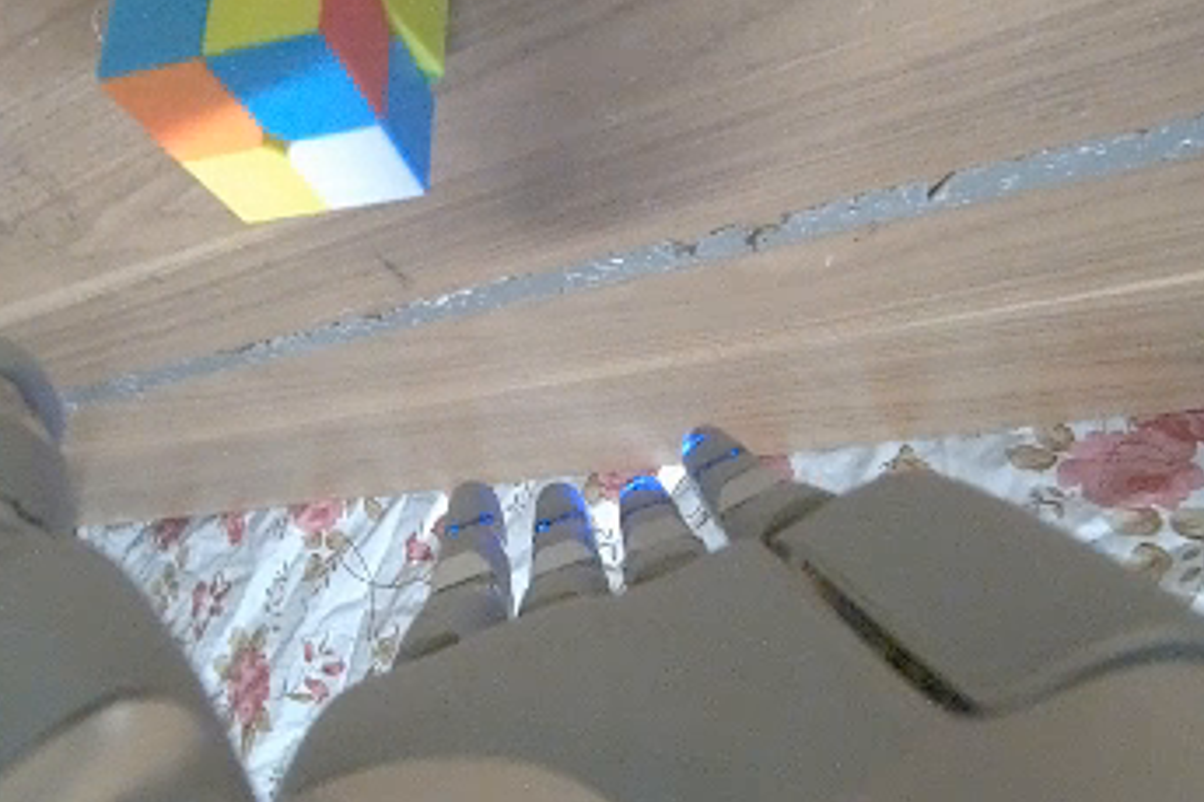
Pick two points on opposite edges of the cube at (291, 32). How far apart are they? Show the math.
Actual size ≈ 3.4 cm
Opposite edges: (204, 53), (381, 12)
Size in pixels = √((381 − 204)² + (53 − 12)²) = 182 px
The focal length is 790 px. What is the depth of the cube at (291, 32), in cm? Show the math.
Distance from the camera = focal length × actual size ÷ size in pixels = 790 × 3.4 ÷ 182 = 14.8 cm
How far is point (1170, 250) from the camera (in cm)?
27.8
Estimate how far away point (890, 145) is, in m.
0.232
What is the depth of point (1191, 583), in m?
0.379
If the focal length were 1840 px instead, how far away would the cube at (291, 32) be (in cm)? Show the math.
Distance from the camera = focal length × actual size ÷ size in pixels = 1840 × 3.4 ÷ 182 = 34.4 cm
